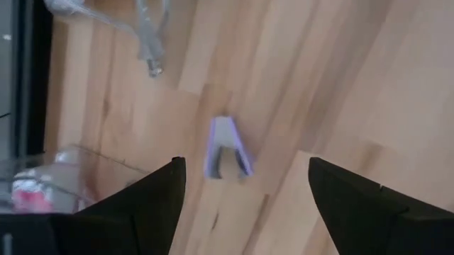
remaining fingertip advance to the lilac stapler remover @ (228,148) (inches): 3
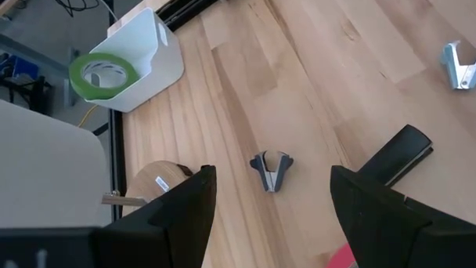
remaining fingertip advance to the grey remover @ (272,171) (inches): 9
